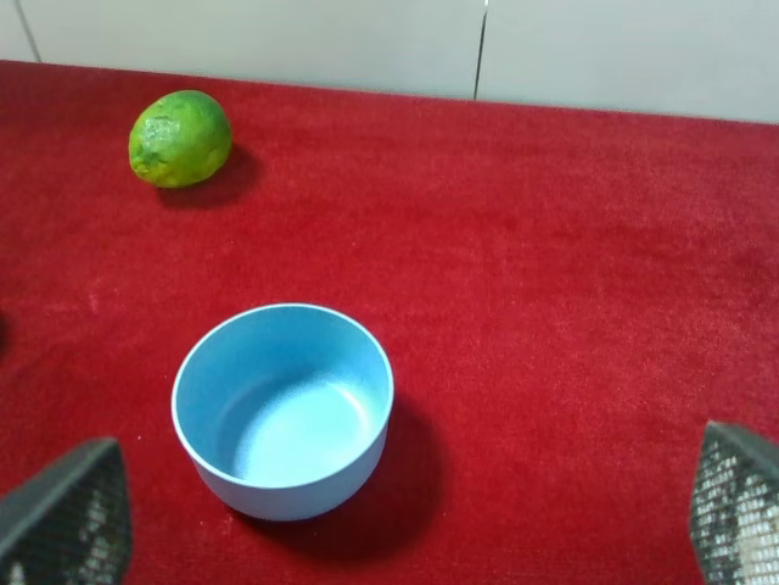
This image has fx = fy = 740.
Compared with the jaws, the blue bowl near (196, 378) is off to the left.
The camera sees the blue bowl near (196, 378) at a depth of sixteen inches.
